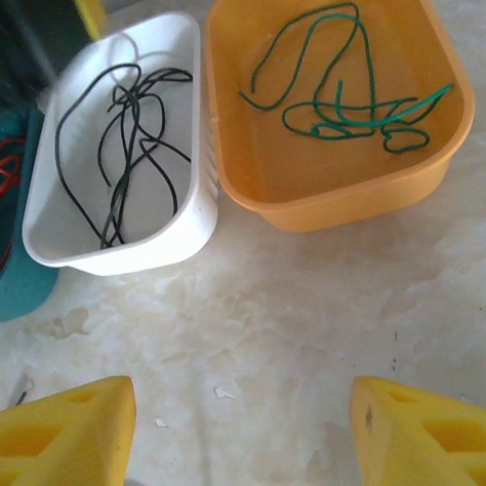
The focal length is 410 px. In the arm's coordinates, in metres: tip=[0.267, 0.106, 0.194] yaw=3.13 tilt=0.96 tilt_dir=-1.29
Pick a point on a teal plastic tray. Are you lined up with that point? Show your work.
Teal plastic tray: pixel (25, 283)
Going straight down, the gripper lands at: (355, 422)
Gap right in the image ≈ -0.253 m
Gap up in the image ≈ 0.110 m
Image right, in the arm's axes = (cos(yaw), sin(yaw)) = (cos(3.13), sin(3.13)) = (-1.000, 0.012)
Image up, in the arm's axes = (-sin(yaw), cos(yaw)) = (-0.012, -1.000)
Move = gap right × image right + gap up × image up = -0.253 × (-1.000, 0.012) + 0.110 × (-0.012, -1.000) = (0.252, -0.113) m
Target = tip + move = (0.267, 0.106) + (0.252, -0.113) = (0.519, -0.007) m
Distance to move = √(0.252² + (-0.113)²) = 0.276 m
Lined up (within 0.02 m)? 0.276 ≥ 0.02, so no
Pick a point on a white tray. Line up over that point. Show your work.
White tray: pixel (58, 239)
Going straight down, the gripper lands at: (355, 422)
Gap right in the image ≈ -0.230 m
Gap up in the image ≈ 0.149 m
Image right, in the arm's axes = (cos(yaw), sin(yaw)) = (cos(3.13), sin(3.13)) = (-1.000, 0.012)
Image up, in the arm's axes = (-sin(yaw), cos(yaw)) = (-0.012, -1.000)
Move = gap right × image right + gap up × image up = -0.230 × (-1.000, 0.012) + 0.149 × (-0.012, -1.000) = (0.228, -0.152) m
Target = tip + move = (0.267, 0.106) + (0.228, -0.152) = (0.495, -0.046) m
Distance to move = √(0.228² + (-0.152)²) = 0.274 m
Lined up before moving (within 0.02 m)? 0.274 ≥ 0.02, so no
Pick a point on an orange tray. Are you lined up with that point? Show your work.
Orange tray: pixel (307, 184)
Going straight down, the gripper lands at: (355, 422)
Gap right in the image ≈ -0.015 m
Gap up in the image ≈ 0.174 m
Image right, in the arm's axes = (cos(yaw), sin(yaw)) = (cos(3.13), sin(3.13)) = (-1.000, 0.012)
Image up, in the arm's axes = (-sin(yaw), cos(yaw)) = (-0.012, -1.000)
Move = gap right × image right + gap up × image up = -0.015 × (-1.000, 0.012) + 0.174 × (-0.012, -1.000) = (0.013, -0.174) m
Target = tip + move = (0.267, 0.106) + (0.013, -0.174) = (0.280, -0.068) m
Distance to move = √(0.013² + (-0.174)²) = 0.174 m
Lined up (within 0.02 m)? 0.174 ≥ 0.02, so no
